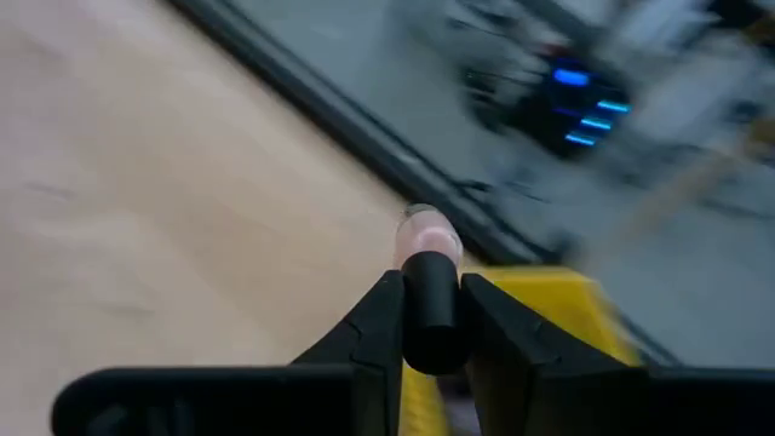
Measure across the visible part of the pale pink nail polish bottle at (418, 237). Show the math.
True size ≈ 2.0 cm
Edges: (395, 237), (458, 237)
Apparent size = 458 - 395 = 63 px
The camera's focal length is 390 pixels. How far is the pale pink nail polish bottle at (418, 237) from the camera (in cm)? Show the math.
Depth = focal length × true size / apparent size = 390 × 2.0 / 63 = 12.4 cm
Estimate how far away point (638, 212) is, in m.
1.696
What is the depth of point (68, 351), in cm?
18.8
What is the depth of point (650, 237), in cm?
169.9
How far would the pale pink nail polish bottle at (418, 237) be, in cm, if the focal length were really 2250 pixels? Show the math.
Depth = focal length × true size / apparent size = 2250 × 2.0 / 63 = 71.4 cm
